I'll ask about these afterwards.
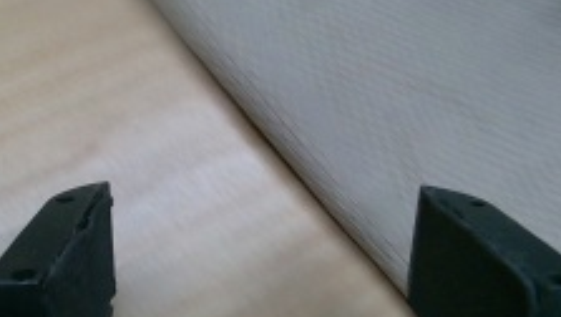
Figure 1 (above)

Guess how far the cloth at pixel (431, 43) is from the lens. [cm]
16.9 centimetres

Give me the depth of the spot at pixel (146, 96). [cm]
13.4 centimetres

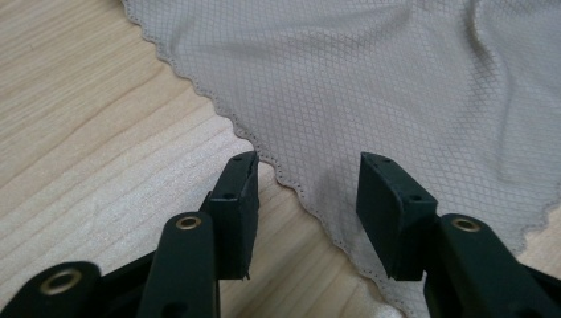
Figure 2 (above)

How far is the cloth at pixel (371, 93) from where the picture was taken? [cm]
13.1 centimetres

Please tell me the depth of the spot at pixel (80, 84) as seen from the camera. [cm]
12.7 centimetres

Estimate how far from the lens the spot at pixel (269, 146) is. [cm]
12.0 centimetres

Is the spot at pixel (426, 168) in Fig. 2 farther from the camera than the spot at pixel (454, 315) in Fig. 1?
yes

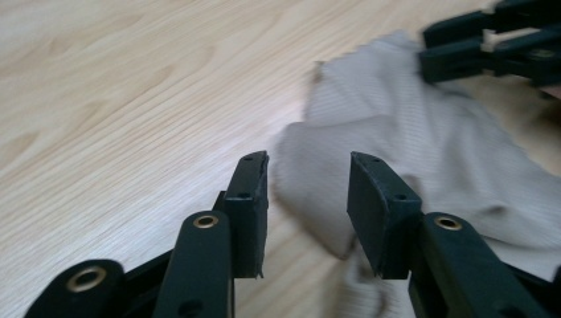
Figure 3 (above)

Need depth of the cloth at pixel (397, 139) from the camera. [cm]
17.8 centimetres

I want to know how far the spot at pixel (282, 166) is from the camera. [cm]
15.9 centimetres

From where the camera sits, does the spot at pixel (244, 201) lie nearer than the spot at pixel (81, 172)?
yes

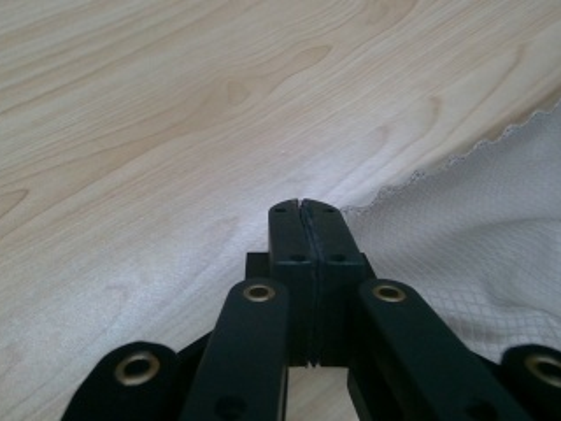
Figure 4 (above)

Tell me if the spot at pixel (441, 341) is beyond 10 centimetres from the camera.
no

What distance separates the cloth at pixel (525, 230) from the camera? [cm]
15.6 centimetres

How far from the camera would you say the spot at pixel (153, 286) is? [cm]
14.4 centimetres

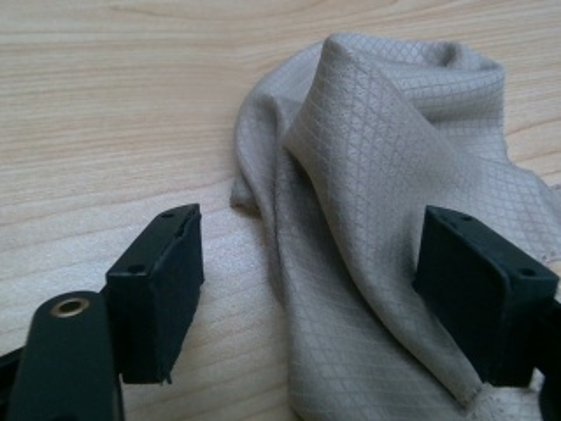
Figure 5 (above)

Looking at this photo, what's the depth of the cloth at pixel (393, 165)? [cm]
9.2 centimetres

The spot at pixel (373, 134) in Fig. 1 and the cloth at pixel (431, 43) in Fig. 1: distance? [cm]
4.1 centimetres

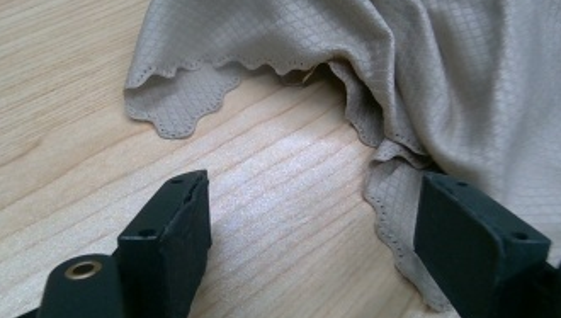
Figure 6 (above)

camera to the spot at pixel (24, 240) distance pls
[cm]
10.3 centimetres

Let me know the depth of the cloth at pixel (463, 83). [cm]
12.2 centimetres

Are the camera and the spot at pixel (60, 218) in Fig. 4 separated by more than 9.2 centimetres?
yes

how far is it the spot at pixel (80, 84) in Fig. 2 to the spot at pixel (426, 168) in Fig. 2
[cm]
15.5 centimetres

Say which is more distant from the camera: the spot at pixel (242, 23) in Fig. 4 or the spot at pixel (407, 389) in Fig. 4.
the spot at pixel (242, 23) in Fig. 4

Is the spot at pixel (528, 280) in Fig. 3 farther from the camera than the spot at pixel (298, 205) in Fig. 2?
no

